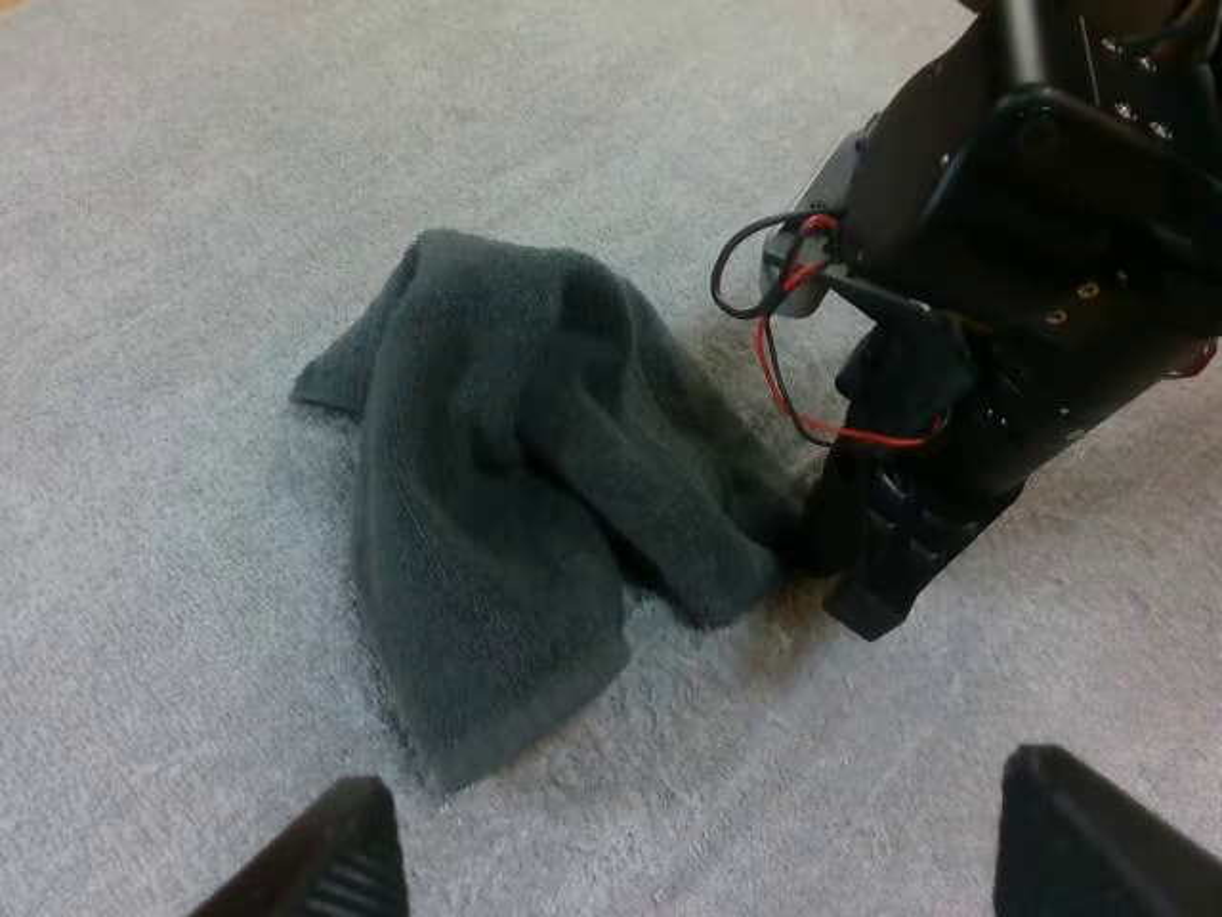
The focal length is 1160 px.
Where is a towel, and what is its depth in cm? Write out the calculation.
Position in the image: (514, 476)
Edges: (353, 570), (687, 358)
Size in the image = √((687 − 353)² + (570 − 358)²) = 396 px
Physical size ≈ 15.4 cm
Distance from the camera = focal length × physical size ÷ size in the image = 1160 × 15.4 ÷ 396 = 45.1 cm
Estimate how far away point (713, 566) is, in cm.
41.5
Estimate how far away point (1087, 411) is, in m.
0.302
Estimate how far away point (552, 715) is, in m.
0.393
